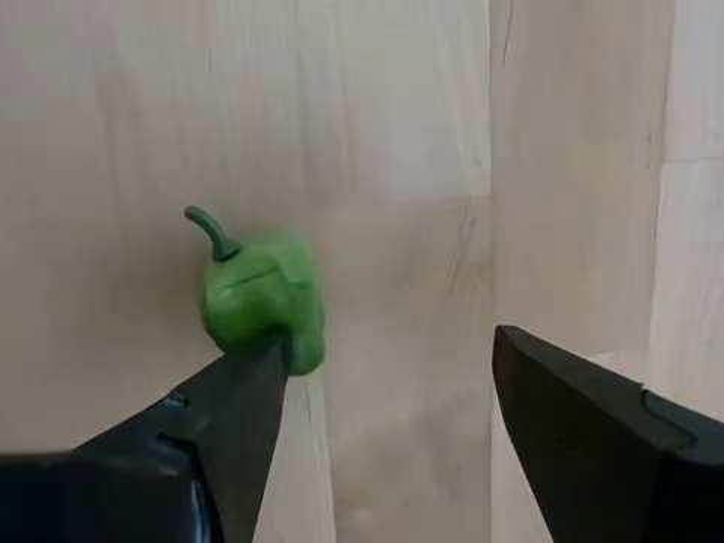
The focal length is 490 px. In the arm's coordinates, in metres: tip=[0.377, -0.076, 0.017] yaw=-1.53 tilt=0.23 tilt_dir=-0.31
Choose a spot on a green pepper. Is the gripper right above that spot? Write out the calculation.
Green pepper: pixel (261, 302)
Spot straight below the gripper: (367, 333)
Gap right in the picture ≈ -0.026 m
Gap up in the picture ≈ 0.013 m
Picture right, in the arm's axes = (cos(yaw), sin(yaw)) = (cos(-1.53), sin(-1.53)) = (0.041, -0.999)
Picture up, in the arm's axes = (-sin(yaw), cos(yaw)) = (0.999, 0.041)
Move = gap right × picture right + gap up × picture up = -0.026 × (0.041, -0.999) + 0.013 × (0.999, 0.041) = (0.012, 0.027) m
Goal = tip + move = (0.377, -0.076) + (0.012, 0.027) = (0.389, -0.049) m
Distance to move = √(0.012² + 0.027²) = 0.030 m
Lined up (within 0.02 m)? 0.030 ≥ 0.02, so no
